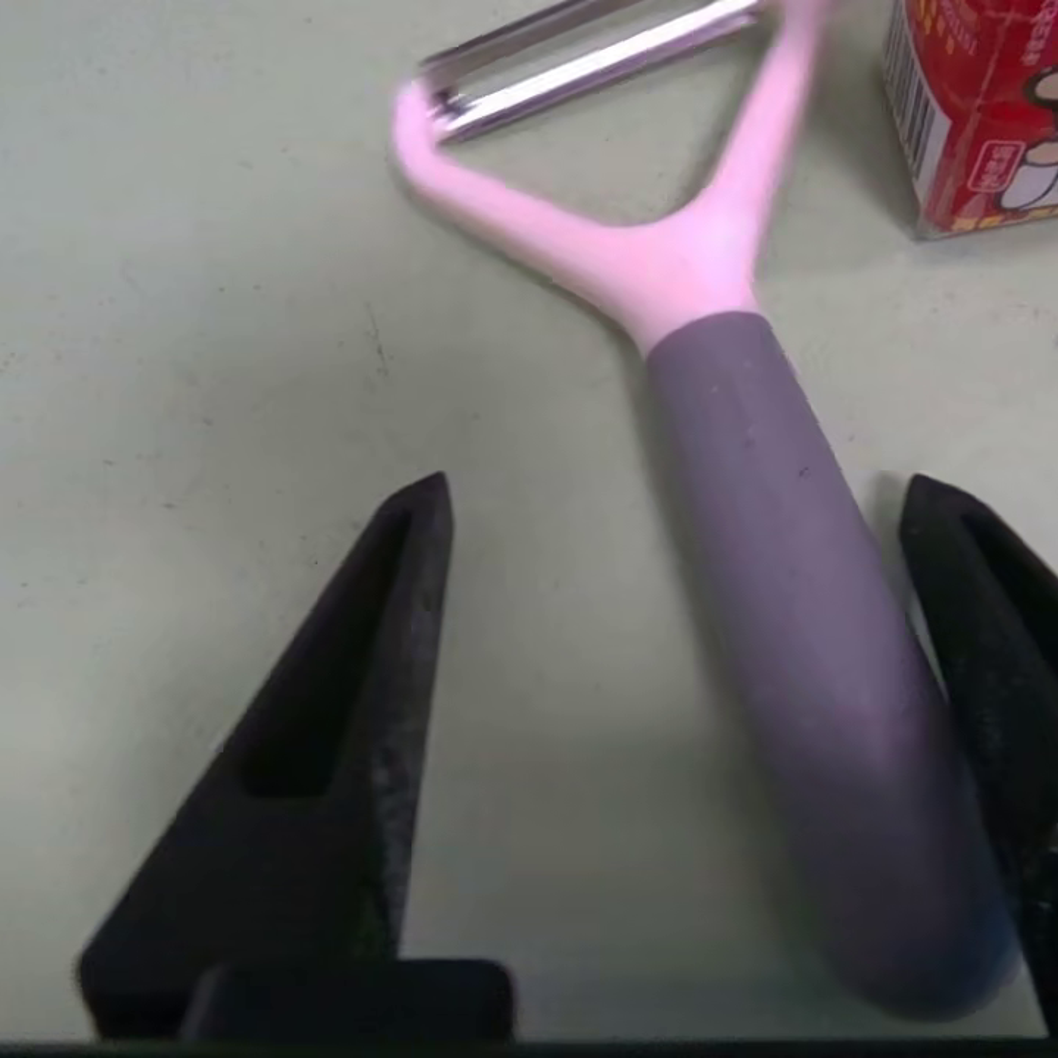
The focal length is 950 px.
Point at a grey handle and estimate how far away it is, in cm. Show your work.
Pixel: (838, 688)
Opposite edges: (740, 696), (913, 638)
Apparent span = √((913 - 740)² + (696 - 638)²) = 182 px
Physical span ≈ 2.1 cm
Depth = focal length × physical span / apparent span = 950 × 2.1 / 182 = 11.0 cm
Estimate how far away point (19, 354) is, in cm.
14.7
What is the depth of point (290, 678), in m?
0.10
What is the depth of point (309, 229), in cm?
14.7
